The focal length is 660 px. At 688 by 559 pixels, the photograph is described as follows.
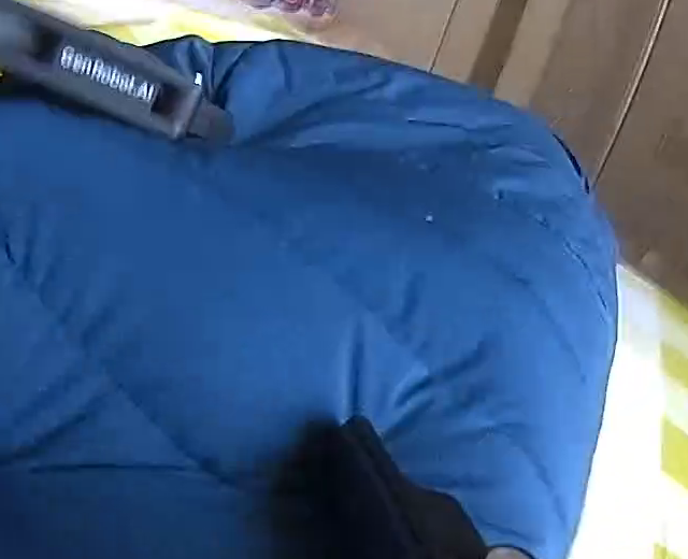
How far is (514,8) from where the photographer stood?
1145 millimetres

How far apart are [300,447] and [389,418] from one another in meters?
0.020

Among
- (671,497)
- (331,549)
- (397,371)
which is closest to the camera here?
(331,549)

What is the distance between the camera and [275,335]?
12.8 cm

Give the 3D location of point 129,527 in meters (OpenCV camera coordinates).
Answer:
(-0.033, 0.040, 0.098)

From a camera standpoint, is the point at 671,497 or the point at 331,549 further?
the point at 671,497

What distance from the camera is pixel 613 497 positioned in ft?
0.976

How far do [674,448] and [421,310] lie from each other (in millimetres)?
296

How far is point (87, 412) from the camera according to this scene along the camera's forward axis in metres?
0.108

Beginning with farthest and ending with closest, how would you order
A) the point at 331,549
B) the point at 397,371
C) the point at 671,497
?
1. the point at 671,497
2. the point at 397,371
3. the point at 331,549

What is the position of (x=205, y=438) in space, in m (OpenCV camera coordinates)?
(-0.023, 0.028, 0.112)

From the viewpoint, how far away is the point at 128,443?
0.108 metres

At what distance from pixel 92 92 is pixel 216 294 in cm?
7.1

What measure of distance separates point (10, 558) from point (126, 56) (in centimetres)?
12.9

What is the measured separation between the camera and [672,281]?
1.090m

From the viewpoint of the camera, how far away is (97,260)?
0.125m

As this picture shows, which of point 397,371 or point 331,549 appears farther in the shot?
point 397,371

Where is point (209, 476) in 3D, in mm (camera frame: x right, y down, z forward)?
(-22, 34, 110)

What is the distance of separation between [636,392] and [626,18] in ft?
3.092

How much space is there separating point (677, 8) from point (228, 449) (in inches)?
48.89

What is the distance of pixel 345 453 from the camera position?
0.110 meters

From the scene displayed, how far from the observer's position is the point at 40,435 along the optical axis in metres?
0.103
